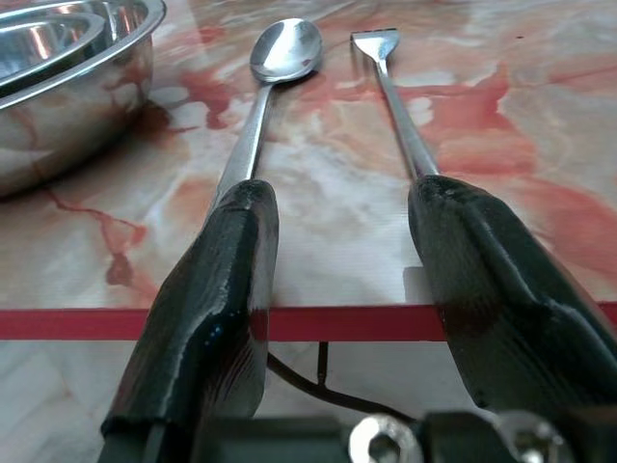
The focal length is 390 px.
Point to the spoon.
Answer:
[280, 57]

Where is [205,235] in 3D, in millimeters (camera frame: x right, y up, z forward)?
(-18, -2, 70)

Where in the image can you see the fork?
(403, 120)

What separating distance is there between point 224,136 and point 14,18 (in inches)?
4.97

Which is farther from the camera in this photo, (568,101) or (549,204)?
(568,101)

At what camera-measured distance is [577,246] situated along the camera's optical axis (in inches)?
4.32

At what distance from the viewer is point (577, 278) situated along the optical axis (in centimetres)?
10.1

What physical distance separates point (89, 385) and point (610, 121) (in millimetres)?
1081

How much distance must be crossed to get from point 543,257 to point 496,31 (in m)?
0.227

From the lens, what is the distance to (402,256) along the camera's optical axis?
113 millimetres

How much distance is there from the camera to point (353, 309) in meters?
0.102

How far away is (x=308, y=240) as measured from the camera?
124mm

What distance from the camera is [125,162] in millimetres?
172

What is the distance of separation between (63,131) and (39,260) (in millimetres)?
49

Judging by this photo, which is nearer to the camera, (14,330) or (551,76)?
(14,330)

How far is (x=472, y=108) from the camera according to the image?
0.172 metres

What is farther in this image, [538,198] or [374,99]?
[374,99]

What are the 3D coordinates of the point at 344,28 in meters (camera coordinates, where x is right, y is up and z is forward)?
(0.025, 0.140, 0.275)

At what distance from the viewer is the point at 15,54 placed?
191 mm
